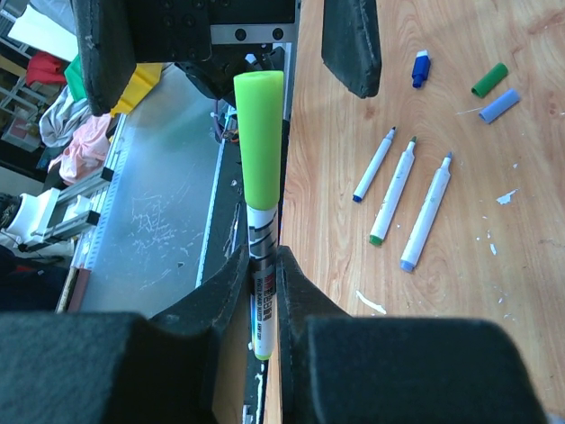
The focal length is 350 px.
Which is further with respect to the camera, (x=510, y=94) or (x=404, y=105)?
(x=404, y=105)

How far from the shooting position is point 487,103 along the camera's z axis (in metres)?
0.310

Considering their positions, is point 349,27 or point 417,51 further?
point 417,51

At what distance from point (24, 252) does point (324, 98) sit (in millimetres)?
942

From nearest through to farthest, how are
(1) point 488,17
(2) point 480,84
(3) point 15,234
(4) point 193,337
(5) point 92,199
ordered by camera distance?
(4) point 193,337 < (2) point 480,84 < (1) point 488,17 < (5) point 92,199 < (3) point 15,234

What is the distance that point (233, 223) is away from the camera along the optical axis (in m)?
0.463

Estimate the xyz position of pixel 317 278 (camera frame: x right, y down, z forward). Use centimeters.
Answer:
(3.5, 6.7, 35.3)

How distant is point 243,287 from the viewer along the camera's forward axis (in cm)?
9.7

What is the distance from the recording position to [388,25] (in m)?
0.426

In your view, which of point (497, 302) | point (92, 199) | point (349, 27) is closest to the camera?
point (349, 27)

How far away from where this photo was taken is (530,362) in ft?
0.743

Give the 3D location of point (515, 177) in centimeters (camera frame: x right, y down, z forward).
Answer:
(18.3, -2.7, 27.3)

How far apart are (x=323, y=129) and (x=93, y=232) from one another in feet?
1.888

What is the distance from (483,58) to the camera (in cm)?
32.8

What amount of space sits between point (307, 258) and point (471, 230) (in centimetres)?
15.9

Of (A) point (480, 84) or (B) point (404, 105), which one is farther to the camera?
(B) point (404, 105)

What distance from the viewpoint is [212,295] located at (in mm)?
91

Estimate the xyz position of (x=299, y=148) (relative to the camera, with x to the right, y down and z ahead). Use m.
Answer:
(0.021, -0.081, 0.444)

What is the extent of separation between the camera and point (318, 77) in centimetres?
47.2

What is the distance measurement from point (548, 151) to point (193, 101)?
591 mm

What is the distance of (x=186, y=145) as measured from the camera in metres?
0.632

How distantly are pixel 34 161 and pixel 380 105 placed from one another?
4388 millimetres

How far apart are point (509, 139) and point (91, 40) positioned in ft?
0.999
